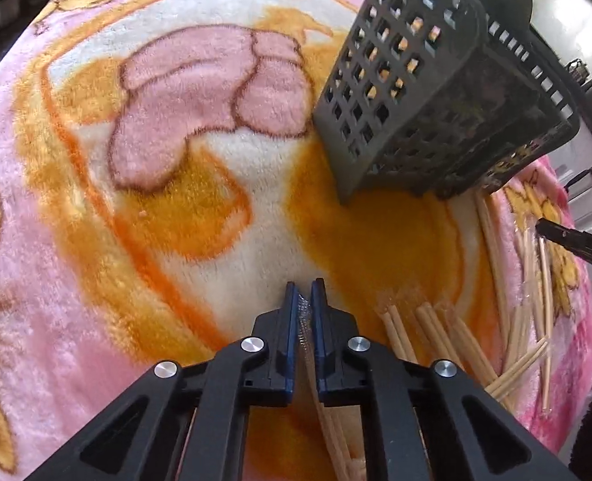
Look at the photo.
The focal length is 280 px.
How far into the scene is the pink fleece blanket seen at (x=75, y=300), counting from the camera?
Answer:
It's roughly 90 millimeters from the lens.
Where in the image do you see a grey slotted basket, and how far from the camera (in millimetres)?
Answer:
(x=431, y=88), 78 millimeters
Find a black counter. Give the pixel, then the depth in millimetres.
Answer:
I can't find the black counter in this picture.
